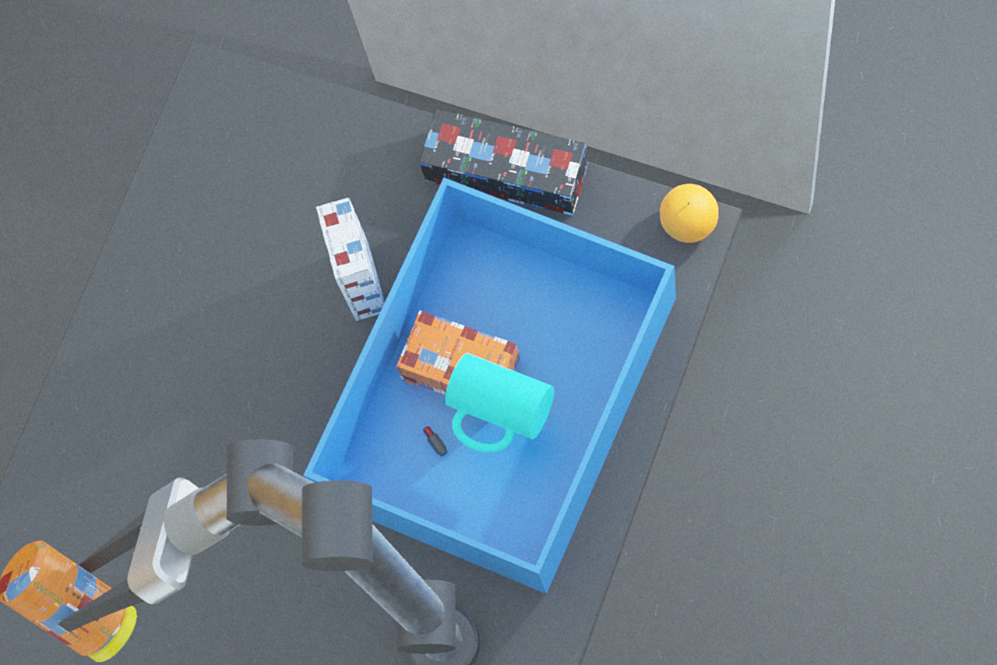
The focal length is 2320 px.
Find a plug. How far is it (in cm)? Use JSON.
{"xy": [435, 441], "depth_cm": 280.4}
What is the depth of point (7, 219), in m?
3.935
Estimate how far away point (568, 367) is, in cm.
283.2
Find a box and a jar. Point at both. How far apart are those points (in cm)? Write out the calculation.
Box: at (350, 258), depth ≈ 272.9 cm
Jar: at (60, 596), depth ≈ 238.6 cm
Gap across the image ≈ 45.3 cm
Depth gap = 272.9 - 238.6 = 34.3 cm
Straight-line distance = sqrt(gap across the image^2 + depth gap^2) = sqrt(45.3^2 + 34.3^2) = 56.8 cm
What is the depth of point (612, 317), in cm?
284.6
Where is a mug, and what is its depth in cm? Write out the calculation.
Pixel: (497, 400)
Edge pixels: (446, 391), (541, 428)
Span in pixels = sqrt((541 - 446)^2 + (428 - 391)^2) = 102 px
True span ≈ 11.8 cm
Distance from the camera = focal length * true span / span in pixels = 2320 * 11.8 / 102 = 268.4 cm
